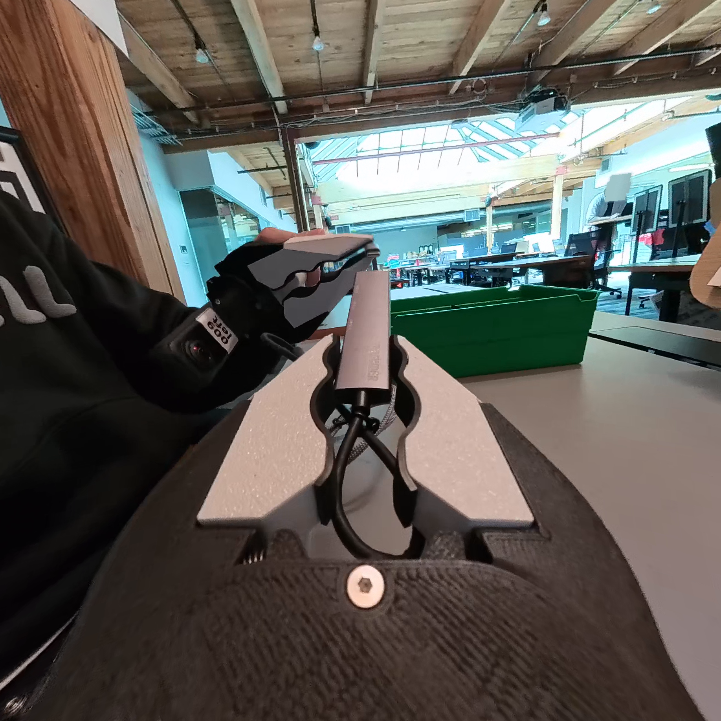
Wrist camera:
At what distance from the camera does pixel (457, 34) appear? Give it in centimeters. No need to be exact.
386 cm

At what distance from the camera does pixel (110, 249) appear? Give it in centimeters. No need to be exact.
74 cm

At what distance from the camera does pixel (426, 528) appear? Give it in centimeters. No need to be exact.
7 cm

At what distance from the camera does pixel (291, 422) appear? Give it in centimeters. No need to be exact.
9 cm

